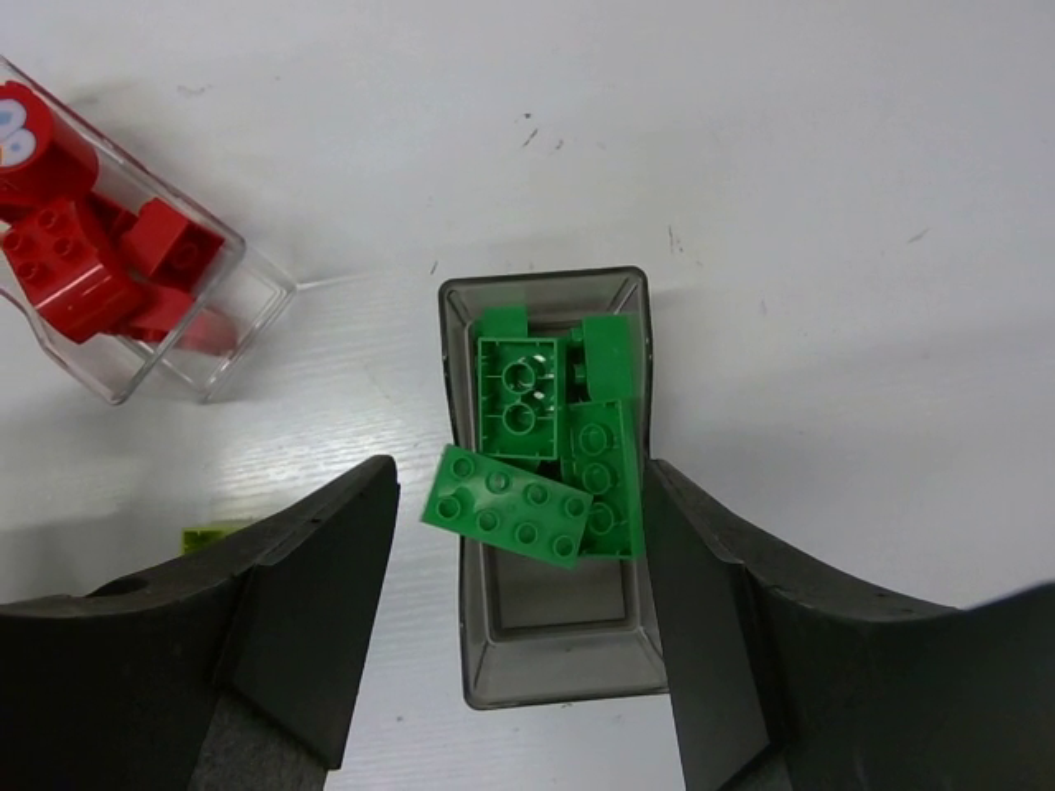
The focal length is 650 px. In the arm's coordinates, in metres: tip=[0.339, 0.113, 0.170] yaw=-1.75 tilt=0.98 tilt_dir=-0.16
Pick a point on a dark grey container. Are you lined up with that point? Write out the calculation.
Dark grey container: at (551, 635)
Spot straight below the gripper: (533, 468)
Error right in the image ~ 0.007 m
Error up in the image ~ -0.077 m
Image right, in the arm's axes = (cos(yaw), sin(yaw)) = (cos(-1.75), sin(-1.75)) = (-0.178, -0.984)
Image up, in the arm's axes = (-sin(yaw), cos(yaw)) = (0.984, -0.178)
Move = error right * image right + error up * image up = 0.007 * (-0.178, -0.984) + (-0.077) * (0.984, -0.178) = (-0.077, 0.007) m
Goal = tip + move = (0.339, 0.113) + (-0.077, 0.007) = (0.262, 0.120) m
Distance to move = sqrt((-0.077)**2 + 0.007**2) = 0.077 m
Lined up (within 0.02 m)? 0.077 >= 0.02, so no
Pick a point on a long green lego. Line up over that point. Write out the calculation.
Long green lego: at (503, 506)
Spot straight below the gripper: (533, 468)
Error right in the image ~ -0.011 m
Error up in the image ~ -0.015 m
Image right, in the arm's axes = (cos(yaw), sin(yaw)) = (cos(-1.75), sin(-1.75)) = (-0.178, -0.984)
Image up, in the arm's axes = (-sin(yaw), cos(yaw)) = (0.984, -0.178)
Move = error right * image right + error up * image up = -0.011 * (-0.178, -0.984) + (-0.015) * (0.984, -0.178) = (-0.013, 0.013) m
Goal = tip + move = (0.339, 0.113) + (-0.013, 0.013) = (0.326, 0.126) m
Distance to move = sqrt((-0.013)**2 + 0.013**2) = 0.018 m
Lined up already (within 0.02 m)? 0.018 < 0.02, so yes
